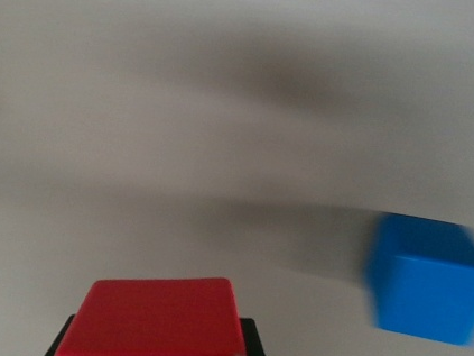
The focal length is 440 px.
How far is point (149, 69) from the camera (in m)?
0.259
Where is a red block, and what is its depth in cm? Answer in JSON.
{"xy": [148, 344], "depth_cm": 11.9}
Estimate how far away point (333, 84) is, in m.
0.240
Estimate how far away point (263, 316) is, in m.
0.310
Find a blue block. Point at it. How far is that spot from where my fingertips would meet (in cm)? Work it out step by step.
Where the fingertips would meet: at (164, 339), depth ≈ 16.4 cm
Blue block: at (430, 279), depth ≈ 22.1 cm
Forward = object depth - fingertip depth = 22.1 - 16.4 = 5.7 cm
Right of the fingertips ≈ 13.3 cm
Down from the fingertips ≈ -1.0 cm
Distance = √(forward² + right² + down²) = √(5.7² + 13.3² + (-1.0)²) = 14.5 cm
